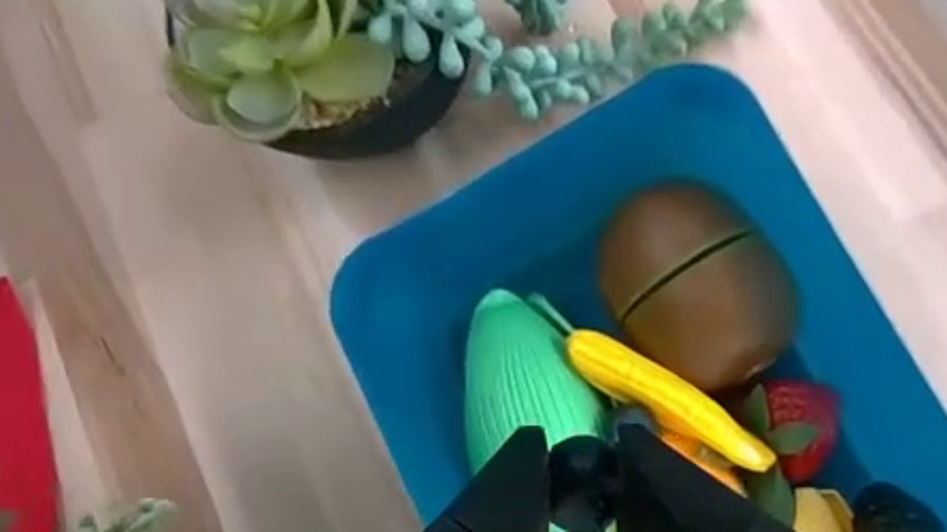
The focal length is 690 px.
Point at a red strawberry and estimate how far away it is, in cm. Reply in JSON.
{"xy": [790, 409], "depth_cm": 19.7}
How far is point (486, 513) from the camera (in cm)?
7.5
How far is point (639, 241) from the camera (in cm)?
19.9
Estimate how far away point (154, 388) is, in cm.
28.0
